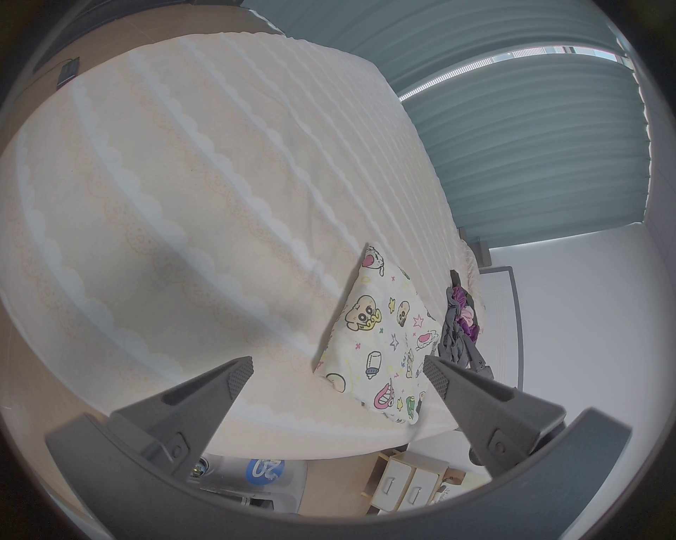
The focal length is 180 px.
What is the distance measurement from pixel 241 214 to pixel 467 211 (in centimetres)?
204.4

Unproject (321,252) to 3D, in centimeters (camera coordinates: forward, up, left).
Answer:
(21.5, 2.1, 1.8)

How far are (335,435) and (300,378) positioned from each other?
0.112 m

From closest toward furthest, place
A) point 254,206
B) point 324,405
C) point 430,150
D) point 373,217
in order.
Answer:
point 254,206
point 324,405
point 373,217
point 430,150

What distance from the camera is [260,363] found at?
5.54 inches

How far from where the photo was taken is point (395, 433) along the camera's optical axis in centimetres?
29.5

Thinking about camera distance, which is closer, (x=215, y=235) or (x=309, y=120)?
(x=215, y=235)

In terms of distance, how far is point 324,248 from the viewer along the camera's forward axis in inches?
8.63

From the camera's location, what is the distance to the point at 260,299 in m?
0.153

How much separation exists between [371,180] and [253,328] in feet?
1.090

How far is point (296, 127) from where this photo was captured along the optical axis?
211 mm

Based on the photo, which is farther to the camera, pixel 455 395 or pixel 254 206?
pixel 254 206

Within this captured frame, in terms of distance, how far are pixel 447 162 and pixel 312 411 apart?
5.922ft

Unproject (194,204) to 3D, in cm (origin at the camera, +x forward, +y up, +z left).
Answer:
(11.9, 5.2, 11.5)

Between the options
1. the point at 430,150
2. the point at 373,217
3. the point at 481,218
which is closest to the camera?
the point at 373,217

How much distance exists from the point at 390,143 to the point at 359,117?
161mm

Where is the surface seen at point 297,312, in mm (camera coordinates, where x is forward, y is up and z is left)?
(179, -43, 39)

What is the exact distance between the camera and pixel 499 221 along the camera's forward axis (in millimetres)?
1438

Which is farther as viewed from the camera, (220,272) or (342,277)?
(342,277)

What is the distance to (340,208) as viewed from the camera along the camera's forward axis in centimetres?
25.5

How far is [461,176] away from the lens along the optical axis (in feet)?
4.259

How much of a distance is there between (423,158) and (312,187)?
0.949 metres

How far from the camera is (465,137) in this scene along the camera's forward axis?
1.028 m
